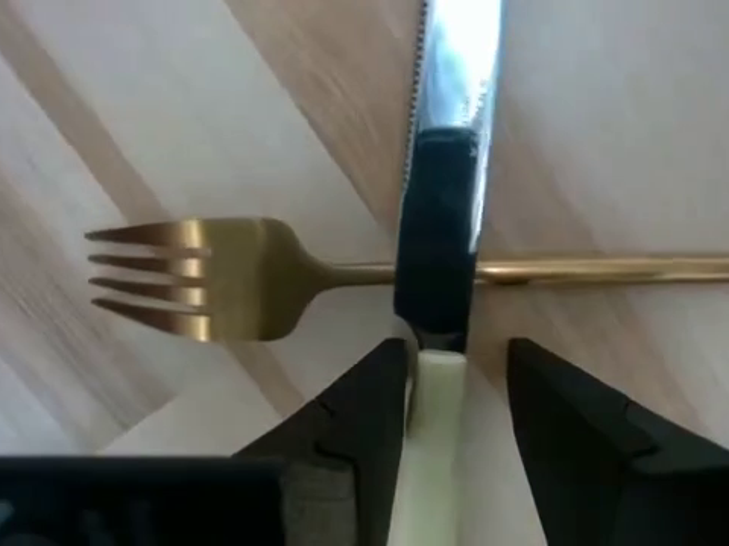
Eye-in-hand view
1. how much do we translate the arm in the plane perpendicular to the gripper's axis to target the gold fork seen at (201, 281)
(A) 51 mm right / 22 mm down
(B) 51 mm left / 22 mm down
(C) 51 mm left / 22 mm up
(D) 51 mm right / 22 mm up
(C)
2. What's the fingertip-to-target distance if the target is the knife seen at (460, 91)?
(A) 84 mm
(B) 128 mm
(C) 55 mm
(C)
